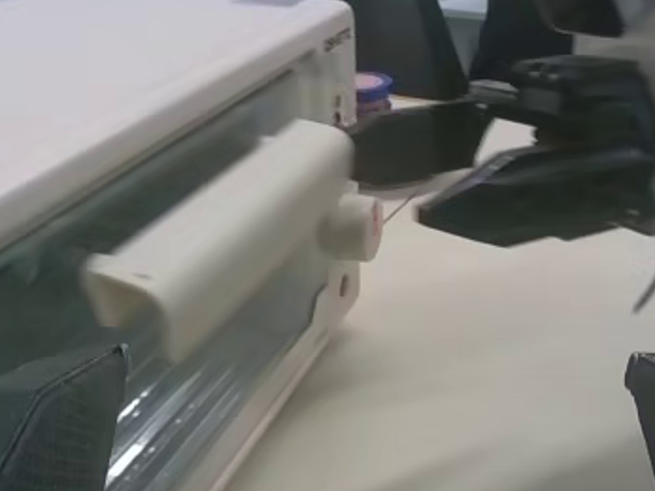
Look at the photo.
estimated 3D distance, pixel (331,391) to pixel (221,189) - 19cm
pixel (331,391) vs pixel (184,240) nearer - pixel (184,240)
true distance pixel (270,76) to pixel (184,240) - 9cm
nearer of pixel (270,76) and pixel (100,301) - pixel (100,301)
closer one (pixel (397,161), pixel (221,189)) - pixel (221,189)
pixel (259,27) observed depth - 29cm
